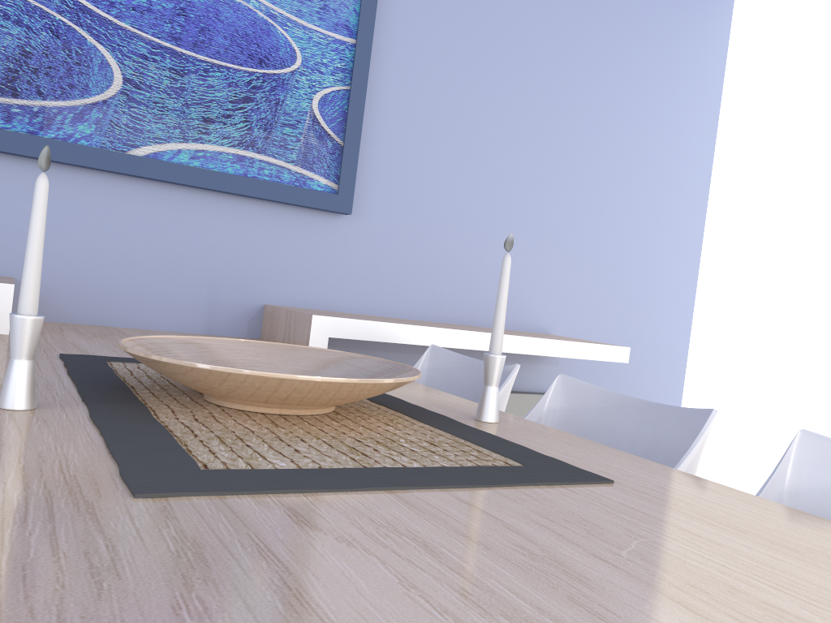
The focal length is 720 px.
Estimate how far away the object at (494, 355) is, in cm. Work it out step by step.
Endpoints: (508, 235), (489, 422)
True size ≈ 34.5 cm
Size in the image = √((508 - 489)² + (422 - 235)²) = 188 px
Distance from the camera = focal length × true size / size in the image = 720 × 34.5 / 188 = 132.1 cm
